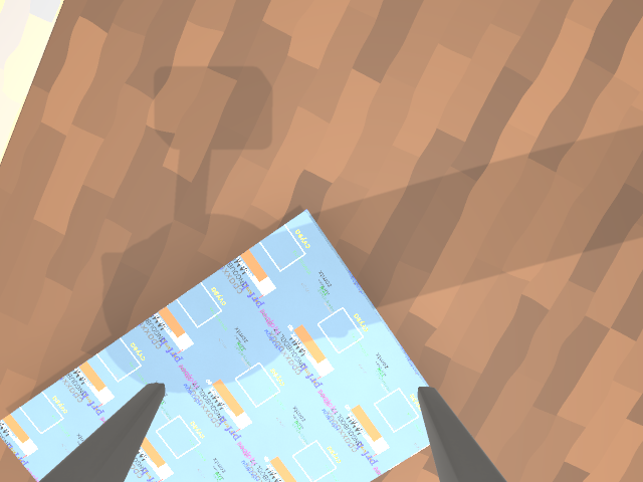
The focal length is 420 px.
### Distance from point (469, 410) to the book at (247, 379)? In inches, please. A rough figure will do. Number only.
6

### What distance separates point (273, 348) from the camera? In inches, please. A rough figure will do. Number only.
10

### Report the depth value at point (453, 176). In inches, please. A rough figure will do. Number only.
10

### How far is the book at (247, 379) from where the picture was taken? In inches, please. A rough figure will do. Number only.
10

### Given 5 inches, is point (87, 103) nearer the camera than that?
no

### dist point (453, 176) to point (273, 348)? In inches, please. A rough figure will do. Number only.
6

